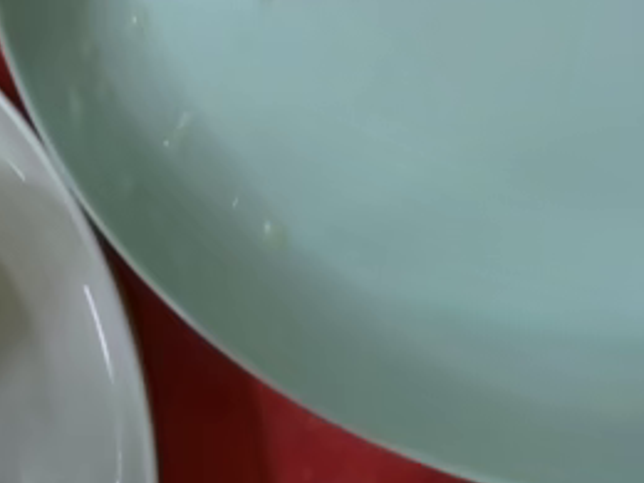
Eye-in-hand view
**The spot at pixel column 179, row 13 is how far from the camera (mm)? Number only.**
136

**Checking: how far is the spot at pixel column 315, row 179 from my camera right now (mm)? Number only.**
134

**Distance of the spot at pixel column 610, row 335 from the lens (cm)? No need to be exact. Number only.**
13

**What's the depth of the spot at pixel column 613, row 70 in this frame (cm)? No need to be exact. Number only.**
13

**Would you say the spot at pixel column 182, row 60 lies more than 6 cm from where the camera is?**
Yes.

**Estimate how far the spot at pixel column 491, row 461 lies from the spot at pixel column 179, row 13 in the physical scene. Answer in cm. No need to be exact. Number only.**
9

